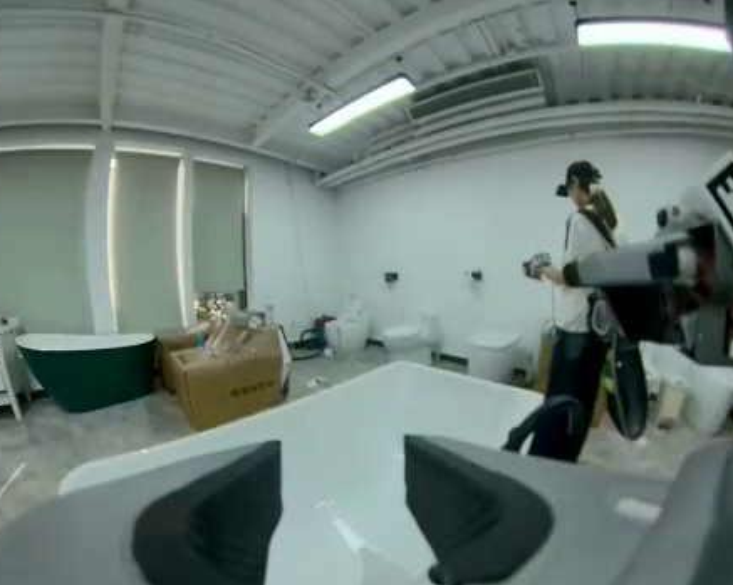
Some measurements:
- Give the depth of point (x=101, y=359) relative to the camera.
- 1.33m
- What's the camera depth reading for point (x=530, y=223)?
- 2.82m
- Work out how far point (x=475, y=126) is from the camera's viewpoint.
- 2.69m
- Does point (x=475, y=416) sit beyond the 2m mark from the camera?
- no
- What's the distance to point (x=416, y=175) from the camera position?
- 3.65m
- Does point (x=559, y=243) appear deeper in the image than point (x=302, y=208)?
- no
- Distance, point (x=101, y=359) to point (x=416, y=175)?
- 4.30m
